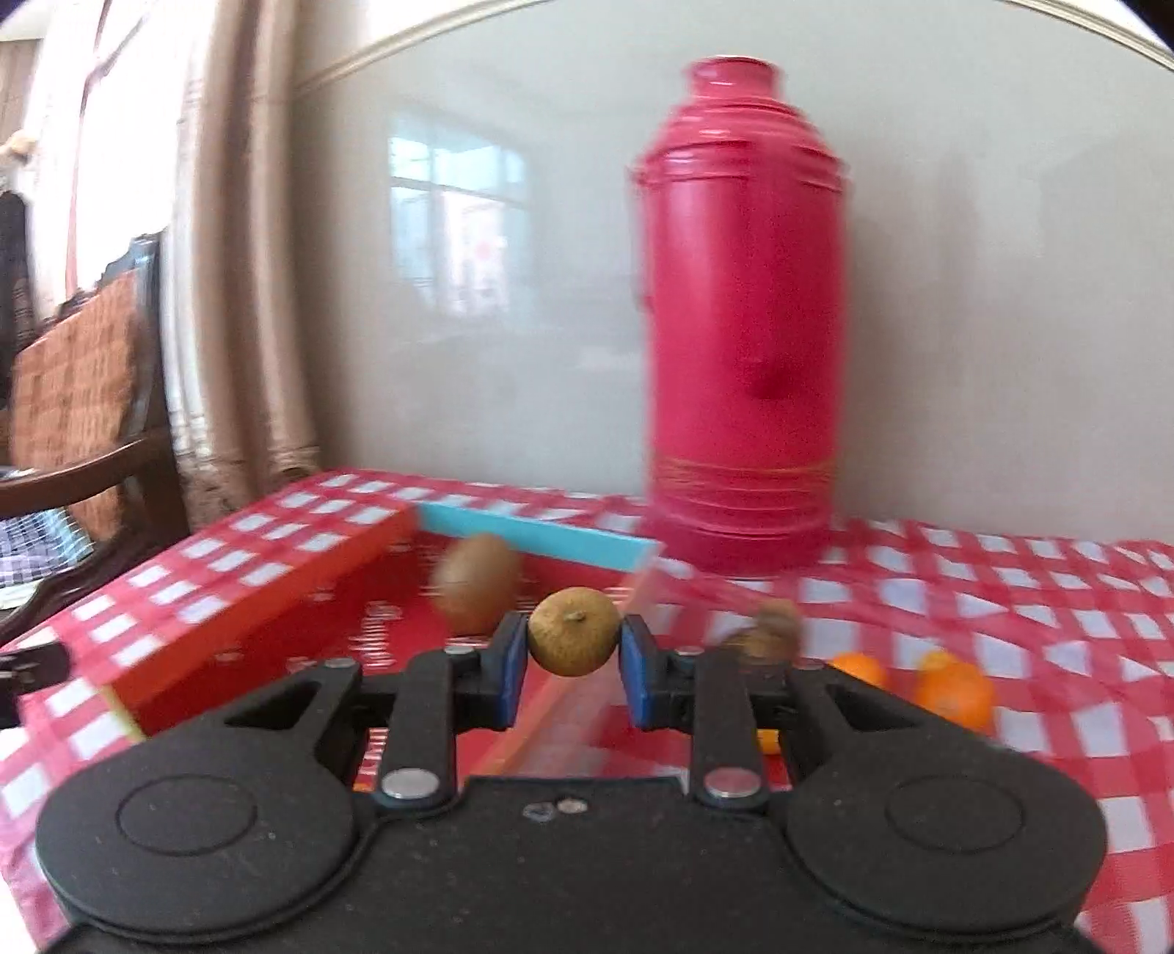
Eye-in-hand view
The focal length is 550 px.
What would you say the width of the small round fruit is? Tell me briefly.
2.0 cm or so.
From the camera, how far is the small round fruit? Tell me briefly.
Close to 11.7 cm.
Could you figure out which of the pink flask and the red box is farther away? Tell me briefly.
The more distant is the pink flask.
